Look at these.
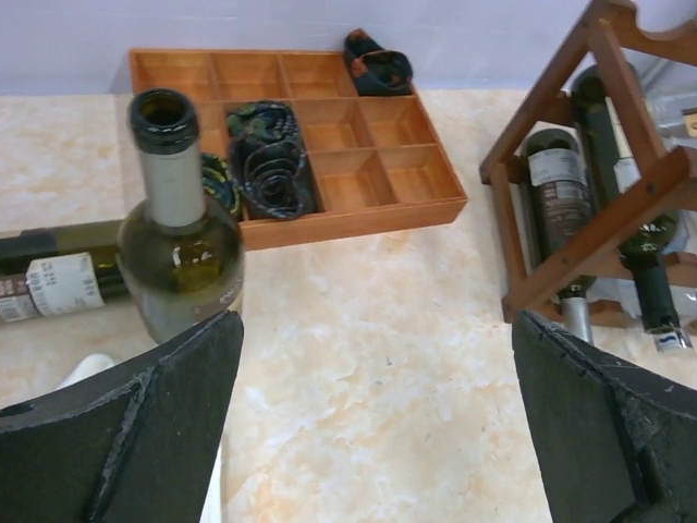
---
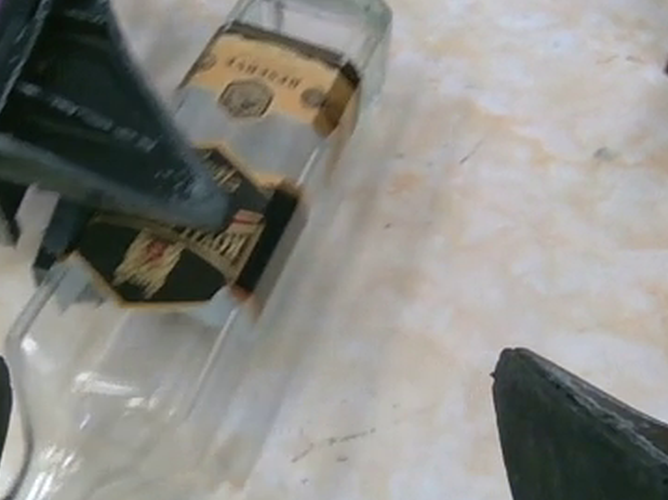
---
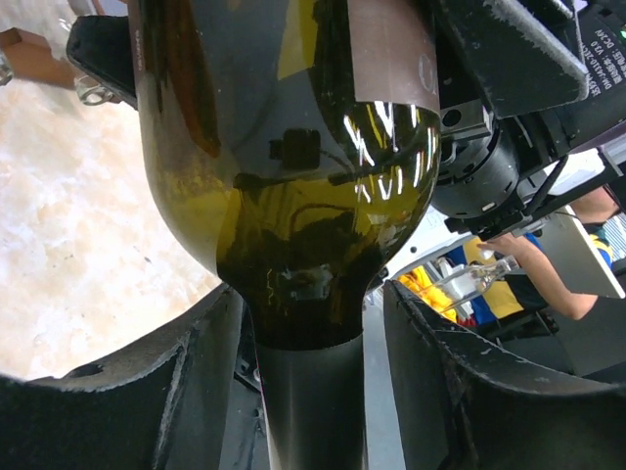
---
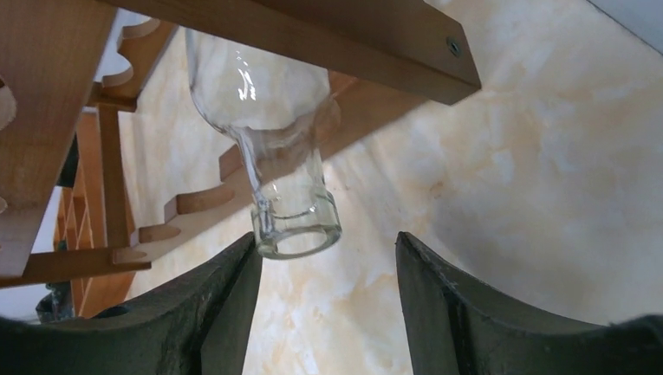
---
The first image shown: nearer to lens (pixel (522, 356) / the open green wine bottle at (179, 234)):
Pixel (522, 356).
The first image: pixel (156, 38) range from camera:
55.5 centimetres.
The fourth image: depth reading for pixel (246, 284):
12.2 centimetres.
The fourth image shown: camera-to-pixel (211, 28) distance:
8.4 centimetres.
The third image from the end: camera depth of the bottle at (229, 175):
27.1 centimetres.
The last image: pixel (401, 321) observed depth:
16.6 centimetres.
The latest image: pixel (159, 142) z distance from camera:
41.8 centimetres.
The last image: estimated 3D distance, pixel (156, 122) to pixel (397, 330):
37.4 centimetres.
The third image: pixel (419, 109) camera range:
9.0 centimetres.
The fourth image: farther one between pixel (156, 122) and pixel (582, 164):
Pixel (156, 122).
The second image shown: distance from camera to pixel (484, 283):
32.8 centimetres.
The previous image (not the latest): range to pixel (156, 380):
6.9 centimetres.
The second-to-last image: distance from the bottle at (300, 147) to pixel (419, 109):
2.9 centimetres.
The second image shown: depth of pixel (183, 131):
27.7 centimetres.
